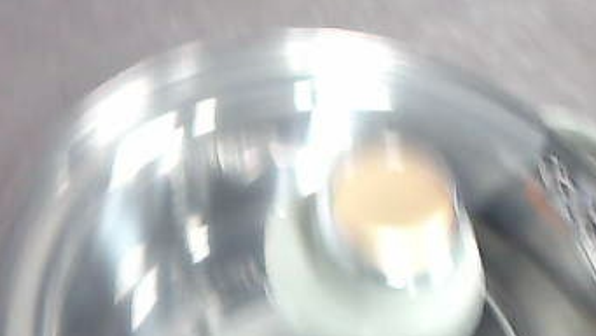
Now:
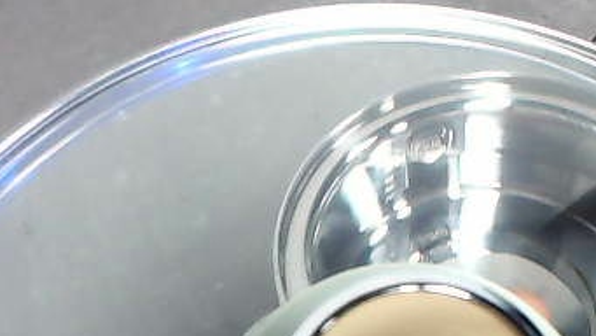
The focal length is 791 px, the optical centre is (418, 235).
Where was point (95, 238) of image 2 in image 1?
out of view
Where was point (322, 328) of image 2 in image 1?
moved
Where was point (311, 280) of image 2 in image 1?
out of view
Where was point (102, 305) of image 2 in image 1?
out of view
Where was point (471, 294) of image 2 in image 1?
moved
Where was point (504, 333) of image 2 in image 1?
moved
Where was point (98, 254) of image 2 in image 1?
out of view
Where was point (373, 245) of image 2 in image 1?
[144, 320]
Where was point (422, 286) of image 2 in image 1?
moved
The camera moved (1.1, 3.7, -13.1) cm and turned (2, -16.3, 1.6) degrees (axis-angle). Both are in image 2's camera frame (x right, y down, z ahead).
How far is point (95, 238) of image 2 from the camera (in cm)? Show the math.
Same point in image 1: out of view, so can't triangulate
Depth: about 57.2 cm
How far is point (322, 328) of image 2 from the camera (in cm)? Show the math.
Same point in image 1: it moved, so can't triangulate
Depth: about 10.1 cm
